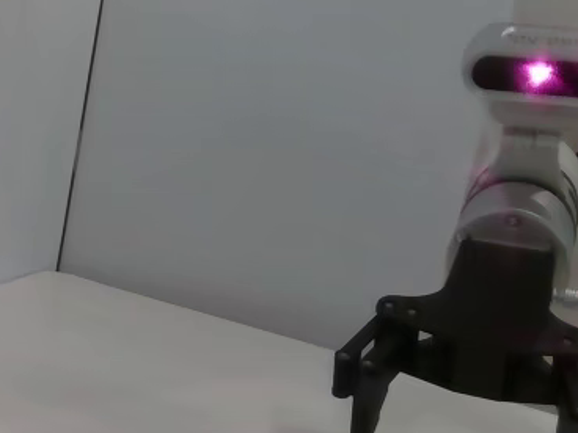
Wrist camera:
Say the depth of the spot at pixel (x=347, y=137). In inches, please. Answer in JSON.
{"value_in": 37.9}

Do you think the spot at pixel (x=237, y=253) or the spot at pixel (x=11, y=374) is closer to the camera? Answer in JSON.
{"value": "spot at pixel (x=11, y=374)"}

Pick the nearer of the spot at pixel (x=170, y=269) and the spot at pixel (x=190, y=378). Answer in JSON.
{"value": "spot at pixel (x=190, y=378)"}

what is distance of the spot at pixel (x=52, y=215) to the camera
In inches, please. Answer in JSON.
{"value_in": 38.2}

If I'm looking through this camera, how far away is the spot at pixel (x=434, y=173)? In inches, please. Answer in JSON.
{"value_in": 37.8}

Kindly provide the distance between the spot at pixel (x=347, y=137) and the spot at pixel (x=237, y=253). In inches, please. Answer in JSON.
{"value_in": 6.4}

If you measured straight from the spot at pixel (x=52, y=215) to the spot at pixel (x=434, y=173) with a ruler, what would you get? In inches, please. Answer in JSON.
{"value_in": 15.3}

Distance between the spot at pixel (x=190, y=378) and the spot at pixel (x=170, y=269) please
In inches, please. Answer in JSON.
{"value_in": 10.2}

